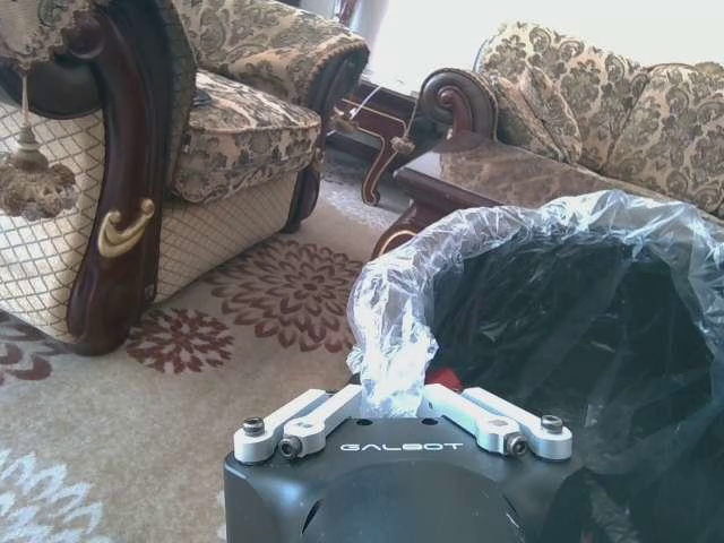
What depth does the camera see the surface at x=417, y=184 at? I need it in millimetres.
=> Looks like 663 millimetres.
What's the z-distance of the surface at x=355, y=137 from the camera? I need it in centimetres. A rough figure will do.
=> I'd say 264 centimetres.
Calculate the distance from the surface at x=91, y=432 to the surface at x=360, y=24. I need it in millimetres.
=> Roughly 2481 millimetres in a straight line.
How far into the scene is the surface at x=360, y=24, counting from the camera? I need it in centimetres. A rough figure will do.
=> 248 centimetres, roughly.
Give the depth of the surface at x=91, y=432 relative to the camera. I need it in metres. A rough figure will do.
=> Maybe 0.70 metres.
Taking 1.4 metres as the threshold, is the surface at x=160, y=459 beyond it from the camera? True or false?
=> false
